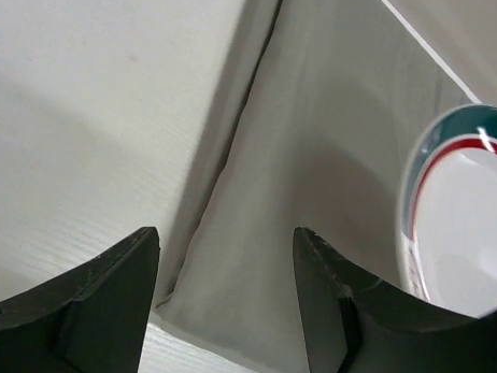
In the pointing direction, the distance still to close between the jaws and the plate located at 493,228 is 83 mm.
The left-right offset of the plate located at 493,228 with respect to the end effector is 180 mm right.
